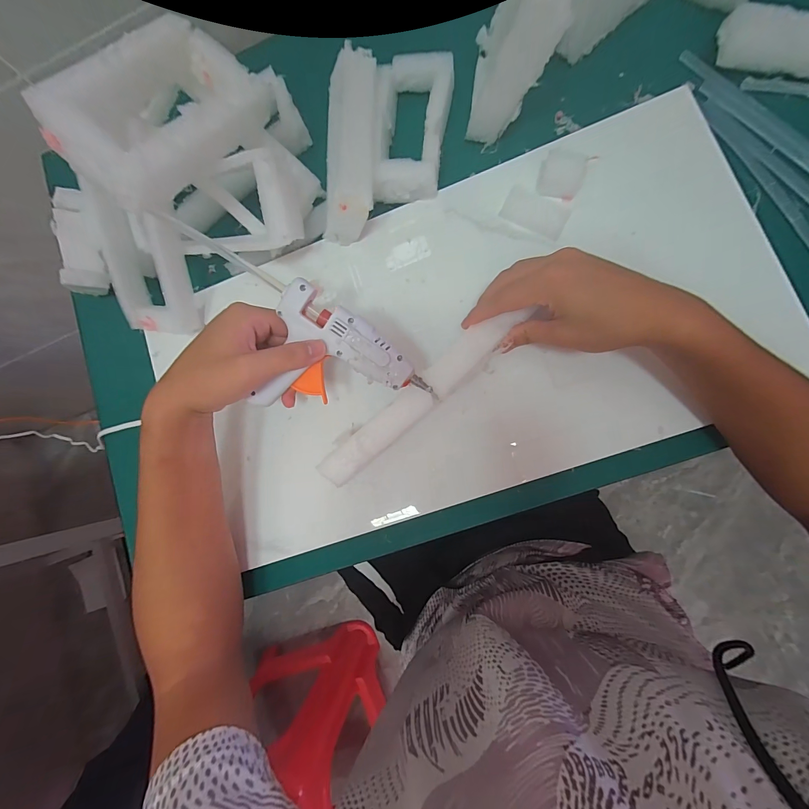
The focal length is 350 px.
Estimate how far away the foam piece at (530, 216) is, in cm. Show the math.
Endpoints: (504, 201), (566, 223)
True size ≈ 6.3 cm
Apparent size = √((566 − 504)² + (223 − 201)²) = 66 px
Depth = focal length × true size / apparent size = 350 × 6.3 / 66 = 33.4 cm
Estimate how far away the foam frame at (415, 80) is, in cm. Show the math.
Endpoints: (416, 53), (411, 202)
True size ≈ 14.7 cm
Apparent size = √((416 − 411)² + (202 − 53)²) = 149 px
Depth = focal length × true size / apparent size = 350 × 14.7 / 149 = 34.5 cm
